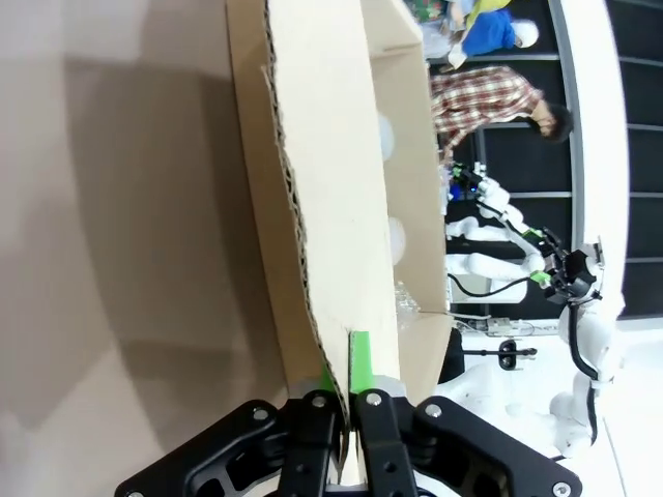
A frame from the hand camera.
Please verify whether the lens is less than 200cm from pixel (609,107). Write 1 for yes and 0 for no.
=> 0
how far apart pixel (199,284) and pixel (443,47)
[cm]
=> 250.3cm.
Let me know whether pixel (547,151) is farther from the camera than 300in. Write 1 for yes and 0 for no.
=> 0
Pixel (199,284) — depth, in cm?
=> 19.6cm.
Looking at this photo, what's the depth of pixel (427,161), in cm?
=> 48.1cm.
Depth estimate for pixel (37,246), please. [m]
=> 0.108m.
